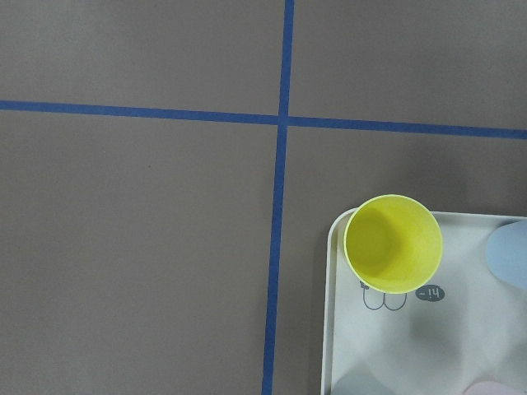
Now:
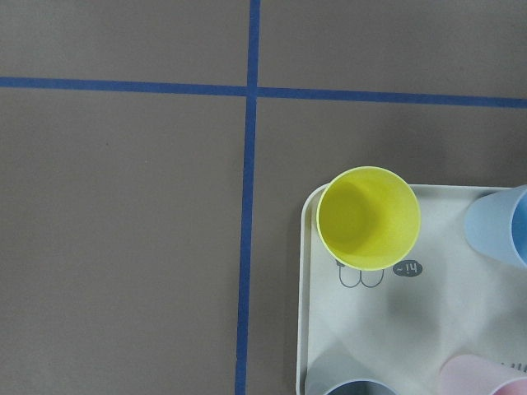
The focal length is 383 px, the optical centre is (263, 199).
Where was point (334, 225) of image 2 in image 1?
[359, 248]
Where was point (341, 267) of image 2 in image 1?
[365, 289]
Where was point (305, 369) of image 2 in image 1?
[329, 387]
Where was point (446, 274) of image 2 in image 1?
[468, 300]
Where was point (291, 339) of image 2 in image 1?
[316, 358]
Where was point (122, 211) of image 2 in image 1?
[159, 228]
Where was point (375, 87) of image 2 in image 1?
[400, 119]
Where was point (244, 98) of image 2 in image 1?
[276, 126]
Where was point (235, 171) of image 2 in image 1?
[265, 194]
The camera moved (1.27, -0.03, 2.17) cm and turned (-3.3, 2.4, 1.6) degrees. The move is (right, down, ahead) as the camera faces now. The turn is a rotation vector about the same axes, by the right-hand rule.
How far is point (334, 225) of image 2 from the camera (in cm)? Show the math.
In image 1: (359, 248)
Lens distortion: small
With the camera's turn undone = (359, 248) rotated by (3.3, -2.4, -1.6) degrees = (343, 223)
Disparity in x = 343 - 334 = 9 px, too small to triangulate
Estimated depth: about 35.7 cm
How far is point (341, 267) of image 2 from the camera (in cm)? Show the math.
In image 1: (365, 289)
Lens distortion: small
With the camera's turn undone = (365, 289) rotated by (3.3, -2.4, -1.6) degrees = (349, 263)
Disparity in x = 349 - 341 = 8 px, too small to triangulate
Estimated depth: about 35.9 cm
